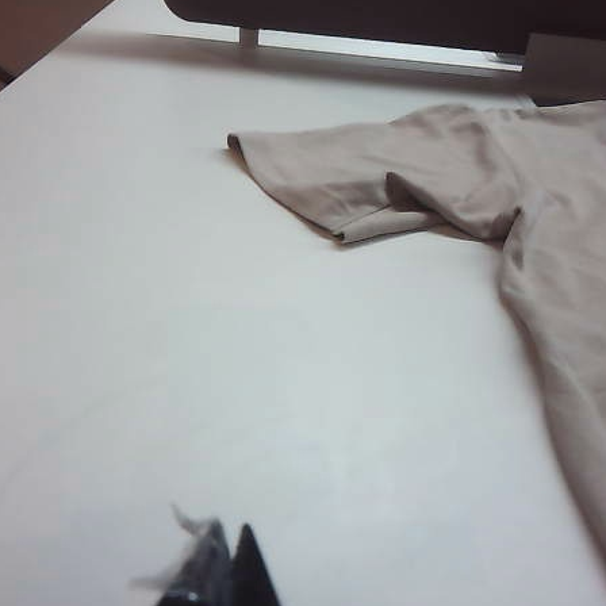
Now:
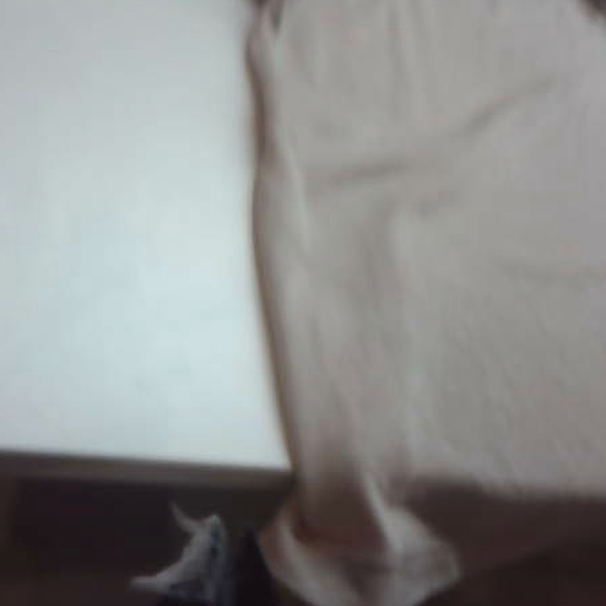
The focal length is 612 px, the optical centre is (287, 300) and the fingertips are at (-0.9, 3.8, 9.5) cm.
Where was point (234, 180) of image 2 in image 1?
[524, 410]
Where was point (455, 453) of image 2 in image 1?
out of view
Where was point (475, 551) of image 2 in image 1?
out of view
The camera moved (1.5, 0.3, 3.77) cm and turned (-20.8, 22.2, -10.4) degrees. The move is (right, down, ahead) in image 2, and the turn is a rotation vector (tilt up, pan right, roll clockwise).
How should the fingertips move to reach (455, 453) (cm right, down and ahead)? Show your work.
In image 1: out of view, so can't triangulate
Estimated depth ≈ 25.0 cm
Right of the camera = (x − centre x) × depth ÷ focal length = (455 − 287) × 25.0 ÷ 612 = 6.9 cm
Down from the camera = (y − centre y) × depth ÷ focal length = (453 − 300) × 25.0 ÷ 612 = 6.2 cm
From the fingertips = (right, down, depth) − fingertips = (6.9, 6.2, 25.0) − (-0.9, 3.8, 9.5) = (7.8, 2.4, 15.5) cm
Would closing now pinch that exact spot? no
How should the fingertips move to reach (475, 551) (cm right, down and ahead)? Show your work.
In image 1: out of view, so can't triangulate
Estimated depth ≈ 27.6 cm
Right of the camera = (x − centre x) × depth ÷ focal length = (475 − 287) × 27.6 ÷ 612 = 8.5 cm
Down from the camera = (y − centre y) × depth ÷ focal length = (551 − 300) × 27.6 ÷ 612 = 11.3 cm
From the fingertips = (right, down, depth) − fingertips = (8.5, 11.3, 27.6) − (-0.9, 3.8, 9.5) = (9.4, 7.5, 18.1) cm
Would closing now pinch that exact spot? no
